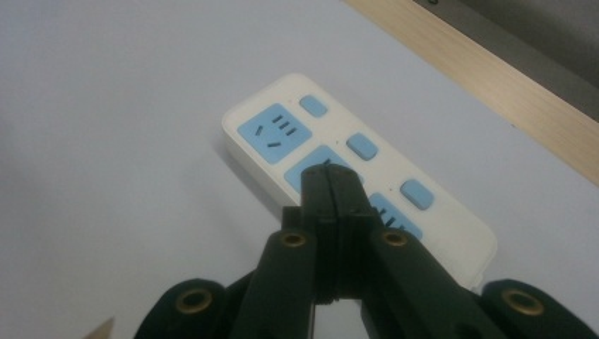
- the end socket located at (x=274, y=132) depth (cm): 19
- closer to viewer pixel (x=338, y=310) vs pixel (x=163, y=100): pixel (x=338, y=310)
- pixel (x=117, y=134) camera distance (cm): 21
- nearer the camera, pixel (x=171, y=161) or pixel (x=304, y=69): pixel (x=171, y=161)
